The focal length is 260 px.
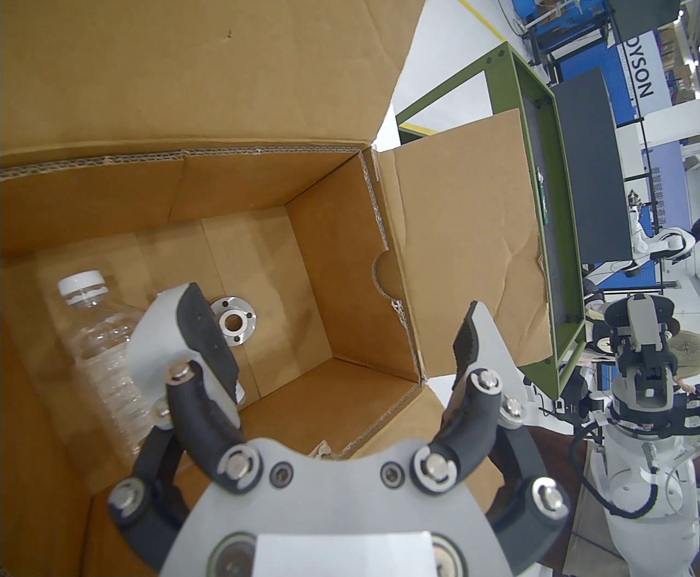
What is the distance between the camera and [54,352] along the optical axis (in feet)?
0.609

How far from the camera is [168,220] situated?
228 millimetres

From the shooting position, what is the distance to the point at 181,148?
13.3cm

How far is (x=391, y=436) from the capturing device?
0.730 feet

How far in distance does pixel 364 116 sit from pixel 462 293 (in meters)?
0.161

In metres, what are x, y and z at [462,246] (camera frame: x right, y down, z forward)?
(0.105, -0.038, 0.222)

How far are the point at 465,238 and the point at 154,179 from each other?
0.229m

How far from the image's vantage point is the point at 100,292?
7.56 inches

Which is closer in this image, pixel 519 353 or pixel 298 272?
pixel 519 353

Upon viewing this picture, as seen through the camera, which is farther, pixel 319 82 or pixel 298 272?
pixel 298 272

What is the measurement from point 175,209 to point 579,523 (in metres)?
0.973

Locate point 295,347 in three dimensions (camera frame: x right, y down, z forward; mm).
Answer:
(-55, 68, 316)

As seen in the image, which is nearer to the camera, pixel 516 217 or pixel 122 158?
pixel 122 158

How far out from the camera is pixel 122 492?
0.063 metres

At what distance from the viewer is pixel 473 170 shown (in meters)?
0.209

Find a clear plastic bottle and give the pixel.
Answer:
(92, 340)

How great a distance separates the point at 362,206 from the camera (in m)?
0.234

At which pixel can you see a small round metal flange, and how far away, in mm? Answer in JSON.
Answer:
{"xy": [235, 321], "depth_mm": 266}

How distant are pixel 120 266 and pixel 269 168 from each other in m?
0.159
